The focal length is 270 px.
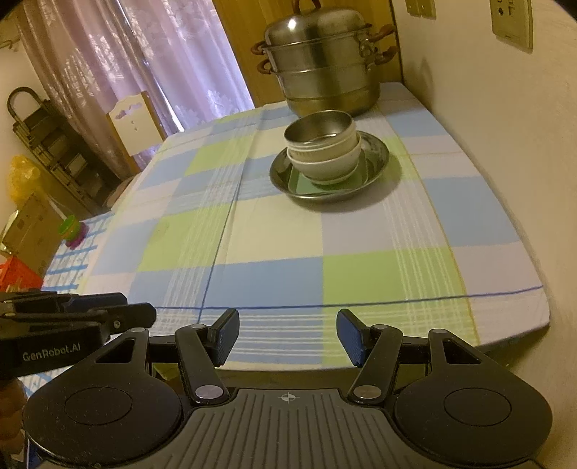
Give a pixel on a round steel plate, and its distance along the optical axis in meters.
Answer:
[379, 159], 0.425 meters

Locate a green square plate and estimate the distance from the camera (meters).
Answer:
(307,186), 0.469 meters

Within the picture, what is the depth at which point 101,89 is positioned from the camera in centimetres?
141.7

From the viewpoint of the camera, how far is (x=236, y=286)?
378 mm

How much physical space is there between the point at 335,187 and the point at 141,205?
49.9cm

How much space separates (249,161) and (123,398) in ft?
1.961

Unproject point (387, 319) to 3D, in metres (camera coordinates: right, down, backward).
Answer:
(0.113, 0.078, -0.283)

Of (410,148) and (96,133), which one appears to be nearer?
(410,148)

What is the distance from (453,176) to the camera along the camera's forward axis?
39.0cm

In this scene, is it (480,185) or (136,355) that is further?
(480,185)

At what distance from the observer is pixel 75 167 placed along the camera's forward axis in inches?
70.37

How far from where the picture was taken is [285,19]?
0.452 m

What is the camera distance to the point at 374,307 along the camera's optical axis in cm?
29.7

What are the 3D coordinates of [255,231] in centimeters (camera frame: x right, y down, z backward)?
(-5.2, -3.1, -43.8)

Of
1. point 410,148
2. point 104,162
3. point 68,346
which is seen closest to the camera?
point 68,346

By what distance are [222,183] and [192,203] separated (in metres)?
0.080

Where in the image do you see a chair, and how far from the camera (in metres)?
(135,121), 1.405 metres

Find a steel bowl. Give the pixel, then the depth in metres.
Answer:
(321, 130), 0.438 metres

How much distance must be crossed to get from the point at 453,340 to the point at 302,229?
0.342m

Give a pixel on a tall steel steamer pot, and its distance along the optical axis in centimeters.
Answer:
[325,61], 48.3 centimeters

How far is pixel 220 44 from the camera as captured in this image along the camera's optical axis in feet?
4.235

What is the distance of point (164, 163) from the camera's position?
0.755m
